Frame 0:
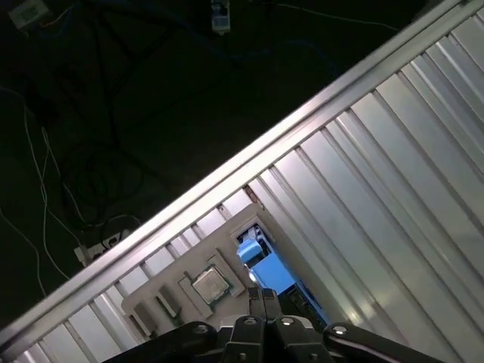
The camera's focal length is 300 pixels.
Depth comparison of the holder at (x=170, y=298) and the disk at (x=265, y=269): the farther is the holder.
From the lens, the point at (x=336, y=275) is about 36.2cm away.
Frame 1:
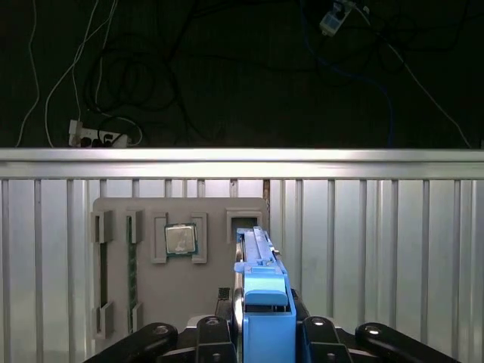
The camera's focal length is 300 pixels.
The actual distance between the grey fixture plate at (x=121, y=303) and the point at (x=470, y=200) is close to 44.6cm.
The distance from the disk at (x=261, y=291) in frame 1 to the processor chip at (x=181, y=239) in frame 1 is 23.6cm.
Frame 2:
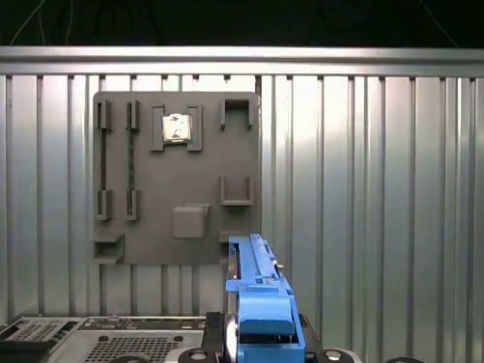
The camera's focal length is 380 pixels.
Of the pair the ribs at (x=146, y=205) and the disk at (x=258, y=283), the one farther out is the ribs.
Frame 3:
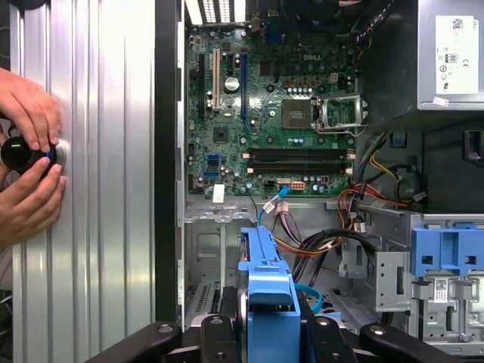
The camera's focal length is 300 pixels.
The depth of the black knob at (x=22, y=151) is 40.4cm.
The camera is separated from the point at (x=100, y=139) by 45.0cm.
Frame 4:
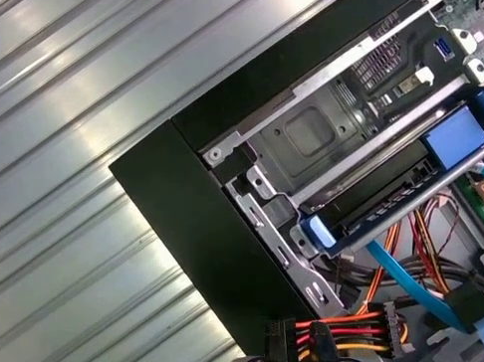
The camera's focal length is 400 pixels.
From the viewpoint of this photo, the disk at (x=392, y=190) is 19.0cm away.
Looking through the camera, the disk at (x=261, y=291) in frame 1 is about 12.2cm away.
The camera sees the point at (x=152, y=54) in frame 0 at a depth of 121.4cm.
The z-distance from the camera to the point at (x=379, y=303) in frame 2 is 49.0cm.
